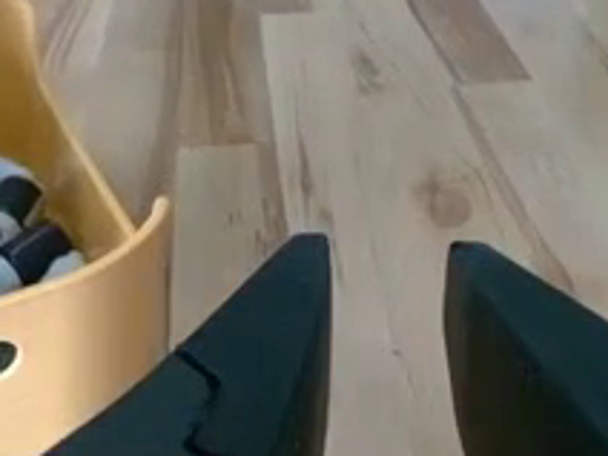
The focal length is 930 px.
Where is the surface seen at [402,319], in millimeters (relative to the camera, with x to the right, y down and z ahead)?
(34, 31, 323)

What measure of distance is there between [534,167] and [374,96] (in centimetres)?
9.4

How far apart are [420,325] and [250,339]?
0.813 ft

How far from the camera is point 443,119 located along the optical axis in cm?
43.3

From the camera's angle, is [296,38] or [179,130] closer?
[179,130]

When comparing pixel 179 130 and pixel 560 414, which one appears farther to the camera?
pixel 179 130

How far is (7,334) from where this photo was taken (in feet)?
0.716

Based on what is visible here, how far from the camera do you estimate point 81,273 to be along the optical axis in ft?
0.717

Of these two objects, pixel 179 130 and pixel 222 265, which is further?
pixel 179 130

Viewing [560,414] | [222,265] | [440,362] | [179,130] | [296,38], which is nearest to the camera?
[560,414]

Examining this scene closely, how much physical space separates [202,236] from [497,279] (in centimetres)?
27.8

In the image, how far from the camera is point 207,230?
0.369 metres

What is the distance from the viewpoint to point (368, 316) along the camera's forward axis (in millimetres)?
325

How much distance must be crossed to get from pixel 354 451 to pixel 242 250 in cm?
10.4

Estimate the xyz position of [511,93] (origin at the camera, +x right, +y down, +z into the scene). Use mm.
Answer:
(103, -67, 453)

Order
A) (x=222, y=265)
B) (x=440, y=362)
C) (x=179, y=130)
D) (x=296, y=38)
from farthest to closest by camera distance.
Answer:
(x=296, y=38), (x=179, y=130), (x=222, y=265), (x=440, y=362)

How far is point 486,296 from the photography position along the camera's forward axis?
0.089 meters

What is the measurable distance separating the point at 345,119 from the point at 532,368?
364 millimetres

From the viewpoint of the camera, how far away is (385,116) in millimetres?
438

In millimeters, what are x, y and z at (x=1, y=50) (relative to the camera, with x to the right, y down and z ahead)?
(-121, -72, 368)

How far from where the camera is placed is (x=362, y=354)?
1.020 ft

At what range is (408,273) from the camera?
1.126 ft

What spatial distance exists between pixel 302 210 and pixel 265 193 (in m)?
0.020
